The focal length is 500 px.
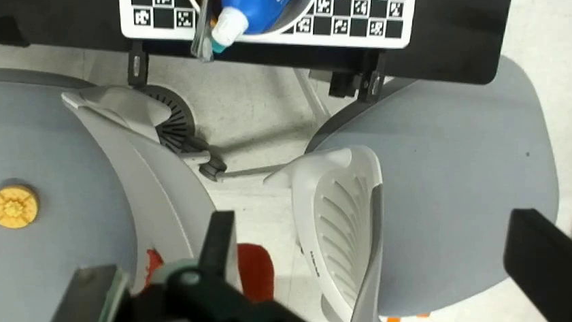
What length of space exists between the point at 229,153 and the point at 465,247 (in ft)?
2.199

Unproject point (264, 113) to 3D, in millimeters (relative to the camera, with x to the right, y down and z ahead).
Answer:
(-59, -128, 1349)

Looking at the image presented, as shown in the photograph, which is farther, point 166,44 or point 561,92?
point 561,92

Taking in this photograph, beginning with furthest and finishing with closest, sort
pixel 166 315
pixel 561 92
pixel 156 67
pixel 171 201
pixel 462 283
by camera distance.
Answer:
pixel 561 92, pixel 156 67, pixel 462 283, pixel 171 201, pixel 166 315

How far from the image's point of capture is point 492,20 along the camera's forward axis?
60.5 cm

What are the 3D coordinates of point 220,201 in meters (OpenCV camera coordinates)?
(-0.183, 0.113, 1.392)

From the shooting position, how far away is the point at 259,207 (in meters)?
1.423

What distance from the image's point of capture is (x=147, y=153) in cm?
54.3

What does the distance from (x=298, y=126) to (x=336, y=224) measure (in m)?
0.703

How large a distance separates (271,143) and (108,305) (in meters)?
1.274

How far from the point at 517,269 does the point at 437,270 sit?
865 millimetres

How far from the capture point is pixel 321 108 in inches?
52.87

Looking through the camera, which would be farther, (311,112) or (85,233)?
(311,112)

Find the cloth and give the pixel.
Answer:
[256,272]

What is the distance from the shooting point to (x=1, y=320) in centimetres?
87.7

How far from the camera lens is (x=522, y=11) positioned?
4.686 feet

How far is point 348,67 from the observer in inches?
22.29

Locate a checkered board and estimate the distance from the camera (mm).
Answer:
(375, 7), 505 mm

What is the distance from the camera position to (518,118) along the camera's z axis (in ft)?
2.974
